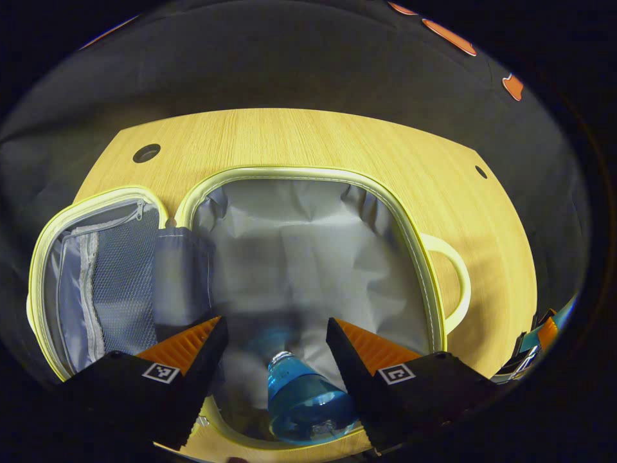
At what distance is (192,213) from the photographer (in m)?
0.164

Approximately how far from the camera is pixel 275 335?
17.4 centimetres

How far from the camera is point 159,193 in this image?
0.793 feet

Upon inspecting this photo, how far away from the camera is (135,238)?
0.159m

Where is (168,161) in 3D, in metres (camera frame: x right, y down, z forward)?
(-0.237, -0.143, 0.276)

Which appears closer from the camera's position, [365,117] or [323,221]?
[323,221]

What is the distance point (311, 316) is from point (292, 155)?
0.284 metres

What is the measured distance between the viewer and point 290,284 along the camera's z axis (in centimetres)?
20.5

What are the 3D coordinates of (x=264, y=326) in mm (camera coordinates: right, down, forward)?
(-40, 105, 177)

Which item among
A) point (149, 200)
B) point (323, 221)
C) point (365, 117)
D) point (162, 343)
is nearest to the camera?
point (162, 343)

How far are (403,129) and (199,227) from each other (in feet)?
1.960

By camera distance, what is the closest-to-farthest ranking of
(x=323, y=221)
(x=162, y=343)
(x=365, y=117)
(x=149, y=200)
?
(x=162, y=343), (x=149, y=200), (x=323, y=221), (x=365, y=117)

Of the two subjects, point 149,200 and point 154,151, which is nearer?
point 149,200

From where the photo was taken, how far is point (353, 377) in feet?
0.255

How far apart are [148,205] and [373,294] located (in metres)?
0.270

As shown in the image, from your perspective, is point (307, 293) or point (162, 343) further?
point (307, 293)

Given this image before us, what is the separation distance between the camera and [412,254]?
19.2cm

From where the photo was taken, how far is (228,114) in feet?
1.215

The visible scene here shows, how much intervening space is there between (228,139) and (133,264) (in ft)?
0.973

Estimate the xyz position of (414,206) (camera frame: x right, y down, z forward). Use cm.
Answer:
(19.0, -5.1, 32.9)

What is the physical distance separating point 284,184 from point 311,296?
0.448ft

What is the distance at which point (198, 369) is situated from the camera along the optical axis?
0.069 m

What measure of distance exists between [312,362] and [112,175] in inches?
18.02
